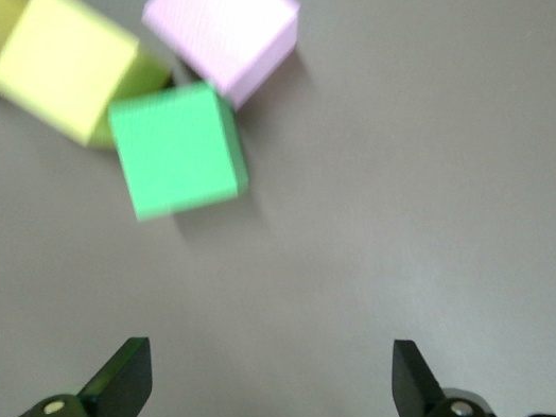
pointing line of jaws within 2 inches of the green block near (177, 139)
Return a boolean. false
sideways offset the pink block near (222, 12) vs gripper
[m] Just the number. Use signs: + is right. -0.030
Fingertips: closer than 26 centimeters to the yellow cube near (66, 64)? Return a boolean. true
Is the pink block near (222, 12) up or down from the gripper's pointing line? up
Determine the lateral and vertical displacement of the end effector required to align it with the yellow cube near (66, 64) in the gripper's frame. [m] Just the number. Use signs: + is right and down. (-0.115, -0.134)
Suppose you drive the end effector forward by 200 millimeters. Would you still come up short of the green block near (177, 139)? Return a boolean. false
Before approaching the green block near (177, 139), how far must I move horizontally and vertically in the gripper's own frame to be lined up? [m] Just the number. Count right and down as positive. (-0.056, -0.094)
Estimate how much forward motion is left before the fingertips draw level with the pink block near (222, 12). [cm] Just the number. 6.9
